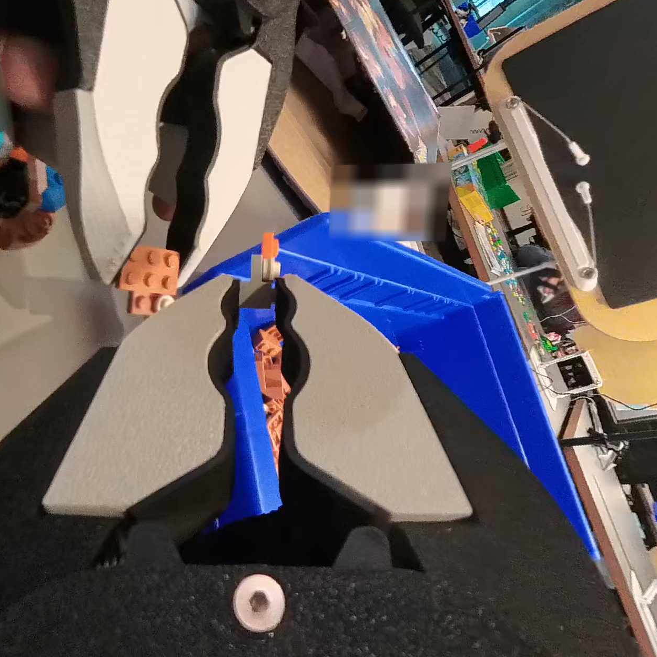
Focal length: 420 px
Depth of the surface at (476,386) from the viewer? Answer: around 400 mm
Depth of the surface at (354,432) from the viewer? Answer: around 79 mm
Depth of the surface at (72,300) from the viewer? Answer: around 168 mm
